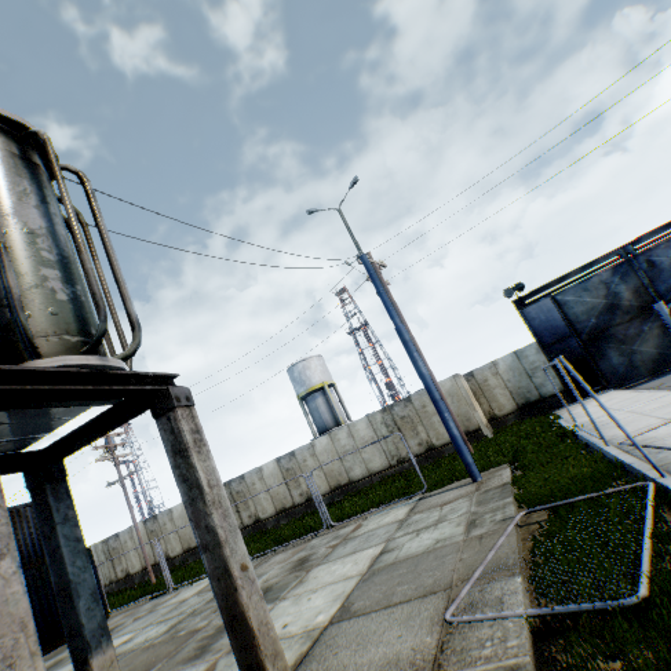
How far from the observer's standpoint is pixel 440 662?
4.18 metres

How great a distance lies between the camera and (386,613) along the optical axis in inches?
231

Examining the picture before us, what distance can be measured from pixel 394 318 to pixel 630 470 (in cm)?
733

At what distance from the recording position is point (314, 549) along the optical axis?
42.6 ft

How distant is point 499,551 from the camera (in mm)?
6483

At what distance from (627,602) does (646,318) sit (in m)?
23.0

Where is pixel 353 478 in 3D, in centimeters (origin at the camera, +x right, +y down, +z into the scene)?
(88, 776, 2346)

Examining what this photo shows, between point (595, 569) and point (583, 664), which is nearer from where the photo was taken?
point (583, 664)

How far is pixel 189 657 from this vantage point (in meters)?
7.44

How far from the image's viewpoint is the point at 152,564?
27209 mm

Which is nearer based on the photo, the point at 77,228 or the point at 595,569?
the point at 77,228

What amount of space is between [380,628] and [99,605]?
11.2 ft

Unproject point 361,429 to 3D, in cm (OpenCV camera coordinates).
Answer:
(131, 510, 2363)

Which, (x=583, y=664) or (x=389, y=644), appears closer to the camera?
(x=583, y=664)

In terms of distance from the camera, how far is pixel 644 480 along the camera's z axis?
7257 millimetres

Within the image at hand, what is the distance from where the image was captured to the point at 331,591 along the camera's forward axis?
26.0 ft

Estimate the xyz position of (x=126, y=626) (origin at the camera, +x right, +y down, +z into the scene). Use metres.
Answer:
(-6.88, 9.55, 13.47)

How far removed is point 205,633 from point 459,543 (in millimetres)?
5527

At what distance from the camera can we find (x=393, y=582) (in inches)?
278

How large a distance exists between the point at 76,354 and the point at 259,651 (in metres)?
3.11

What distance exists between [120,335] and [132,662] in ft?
26.5

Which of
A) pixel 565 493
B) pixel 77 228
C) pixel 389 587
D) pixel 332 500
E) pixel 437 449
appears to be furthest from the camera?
pixel 332 500

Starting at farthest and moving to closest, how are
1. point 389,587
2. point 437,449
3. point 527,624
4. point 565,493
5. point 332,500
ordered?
point 332,500 > point 437,449 > point 565,493 > point 389,587 > point 527,624
